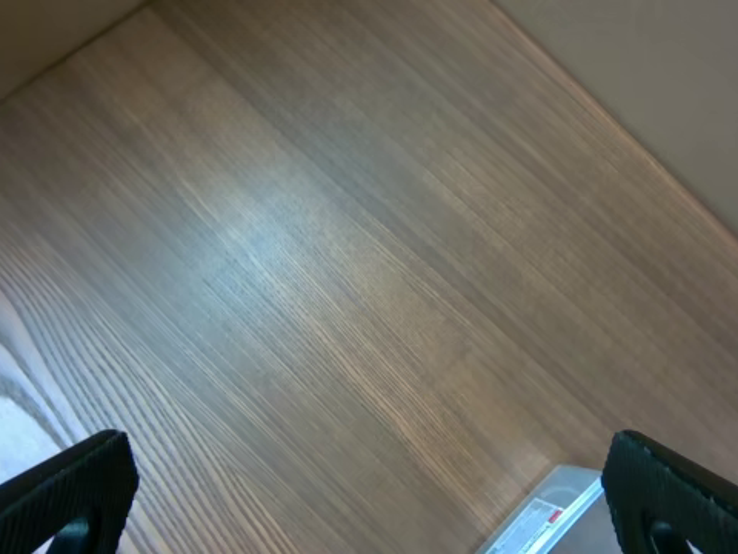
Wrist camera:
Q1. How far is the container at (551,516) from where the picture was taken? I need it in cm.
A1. 36.0 centimeters

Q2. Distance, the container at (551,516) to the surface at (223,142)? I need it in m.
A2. 0.429 meters

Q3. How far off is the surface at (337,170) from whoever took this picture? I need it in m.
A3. 0.487 meters

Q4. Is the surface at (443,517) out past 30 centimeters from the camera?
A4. yes

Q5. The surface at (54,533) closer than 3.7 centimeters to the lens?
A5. no

